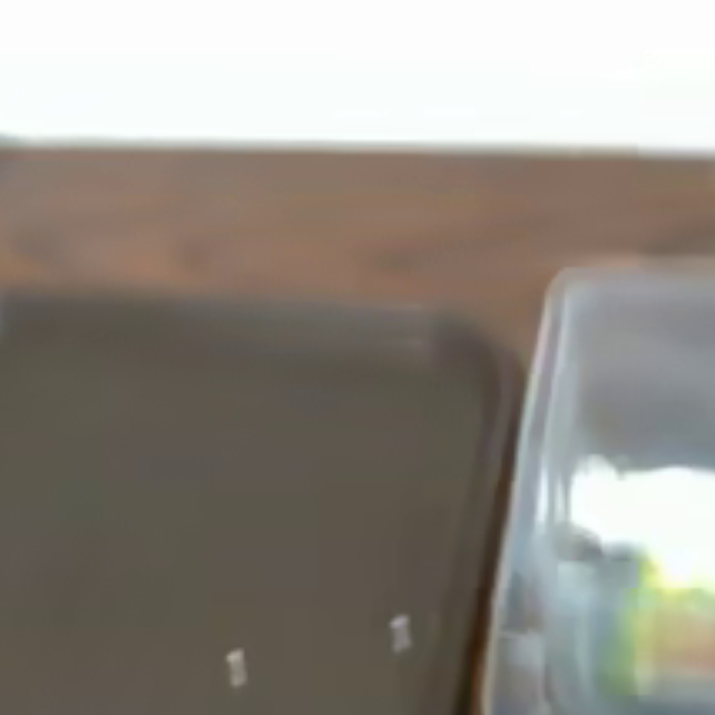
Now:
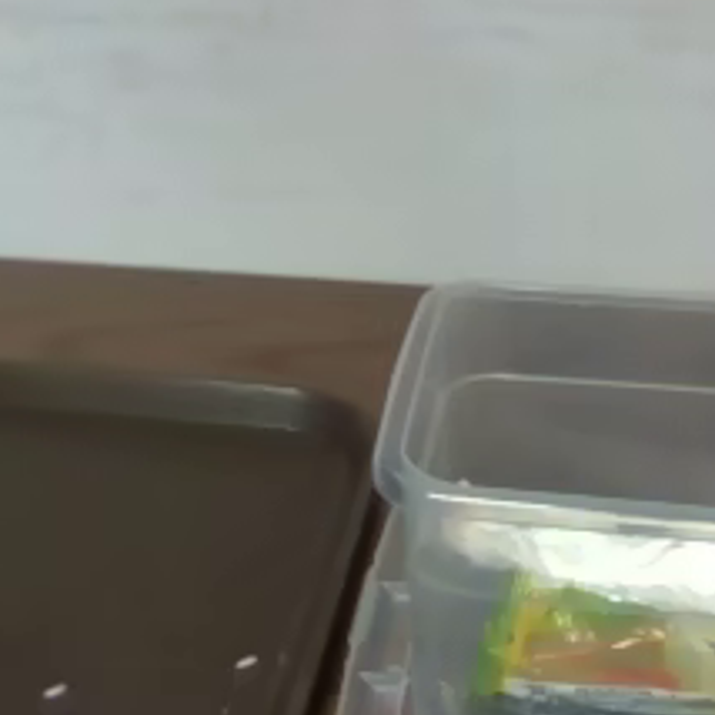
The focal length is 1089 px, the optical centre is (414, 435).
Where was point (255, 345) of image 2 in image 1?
[381, 244]
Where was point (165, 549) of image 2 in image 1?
[317, 505]
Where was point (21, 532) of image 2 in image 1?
[186, 491]
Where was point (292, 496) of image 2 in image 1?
[429, 436]
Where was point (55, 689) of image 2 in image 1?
[233, 657]
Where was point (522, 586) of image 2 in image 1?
[651, 565]
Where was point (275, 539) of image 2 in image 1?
[417, 489]
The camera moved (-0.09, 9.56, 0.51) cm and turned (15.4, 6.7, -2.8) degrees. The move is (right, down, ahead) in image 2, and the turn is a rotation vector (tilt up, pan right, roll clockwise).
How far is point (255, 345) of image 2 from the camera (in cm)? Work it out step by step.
Match in image 1: (381, 244)
Lens distortion: small
Corrected for the turn = (381, 244) rotated by (-15.4, -6.7, 2.8) degrees = (255, 534)
Shift in y = 534 - 345 = 189 px
Pixels from centre = 534 - 435 = 99 px
Depth = (focal length * move down - pixels from centre * move ahead) / shift = (1089 * 9.56 - 99 * 0.51) / 189 = (10410.84 - 50.49) / 189 = 10360.35 / 189 = 54.8 cm
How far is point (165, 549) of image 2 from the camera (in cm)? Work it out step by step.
Match in image 1: (317, 505)
Lens distortion: small
Corrected for the turn = (317, 505) rotated by (-15.4, -6.7, 2.8) degrees = (166, 807)
Shift in y = 807 - 549 = 258 px
Pixels from centre = 807 - 435 = 372 px
Depth = (focal length * move down - pixels from centre * move ahead) / shift = (1089 * 9.56 - 372 * 0.51) / 258 = (10410.84 - 189.72) / 258 = 10221.12 / 258 = 39.6 cm
